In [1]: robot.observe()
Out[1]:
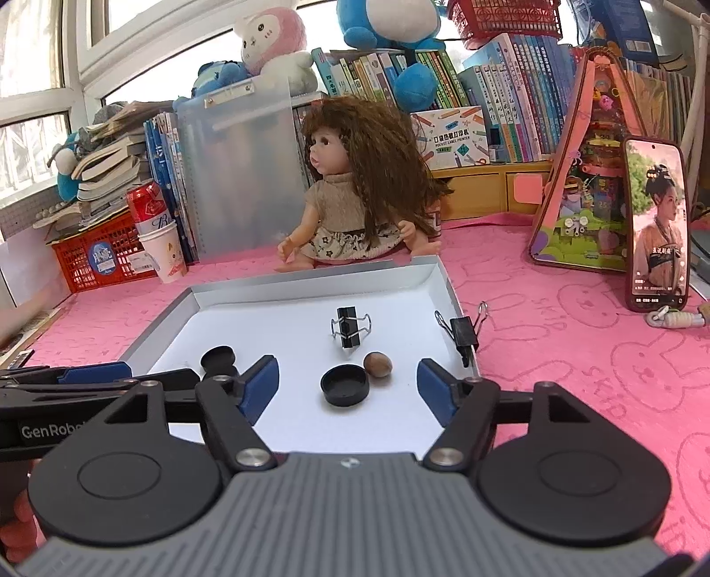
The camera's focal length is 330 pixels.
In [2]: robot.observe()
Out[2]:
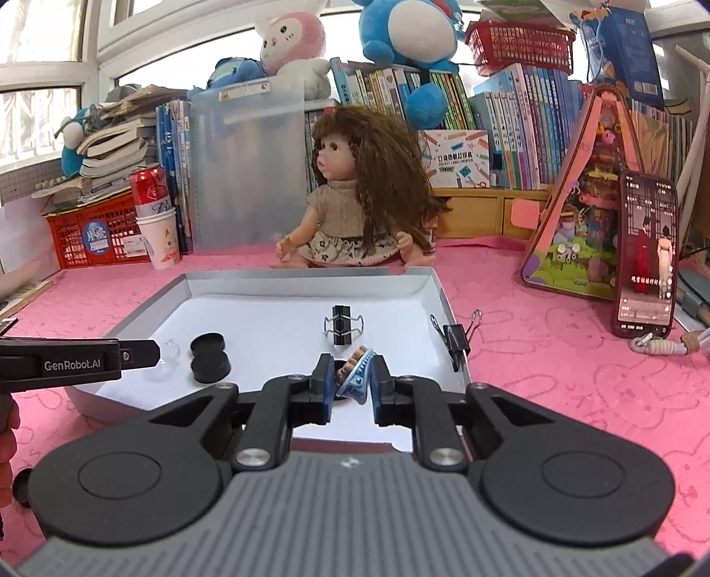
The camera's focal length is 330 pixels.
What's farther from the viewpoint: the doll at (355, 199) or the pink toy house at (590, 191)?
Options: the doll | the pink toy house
the doll
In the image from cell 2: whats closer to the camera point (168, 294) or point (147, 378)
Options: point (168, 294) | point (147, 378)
point (147, 378)
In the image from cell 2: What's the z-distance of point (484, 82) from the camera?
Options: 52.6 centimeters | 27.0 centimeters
52.6 centimeters
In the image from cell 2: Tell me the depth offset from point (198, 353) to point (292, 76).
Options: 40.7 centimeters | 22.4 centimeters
22.4 centimeters
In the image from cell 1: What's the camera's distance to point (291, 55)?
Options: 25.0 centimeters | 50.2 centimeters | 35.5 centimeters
50.2 centimeters
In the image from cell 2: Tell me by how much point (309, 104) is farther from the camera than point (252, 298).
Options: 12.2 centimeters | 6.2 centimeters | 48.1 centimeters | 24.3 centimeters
12.2 centimeters
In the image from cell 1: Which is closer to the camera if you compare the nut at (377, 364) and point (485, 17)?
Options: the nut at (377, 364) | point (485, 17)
the nut at (377, 364)
